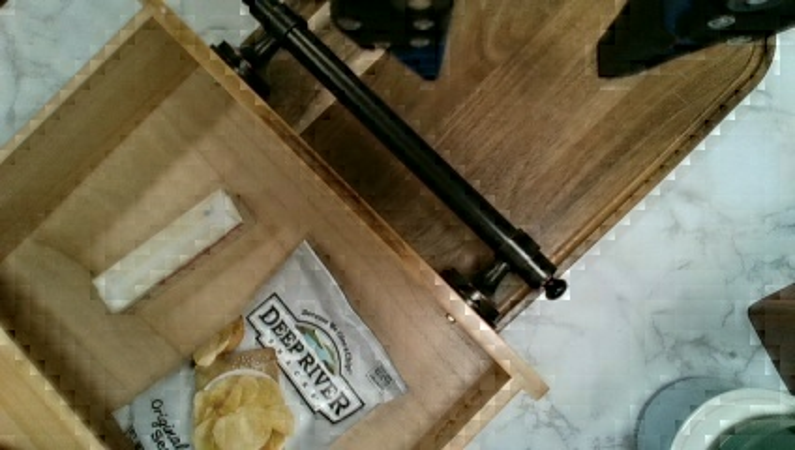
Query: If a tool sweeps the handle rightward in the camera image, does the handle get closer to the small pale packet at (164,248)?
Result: no
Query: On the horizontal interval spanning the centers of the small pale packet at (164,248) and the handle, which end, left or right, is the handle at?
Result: right
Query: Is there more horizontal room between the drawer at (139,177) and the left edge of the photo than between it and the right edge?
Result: no
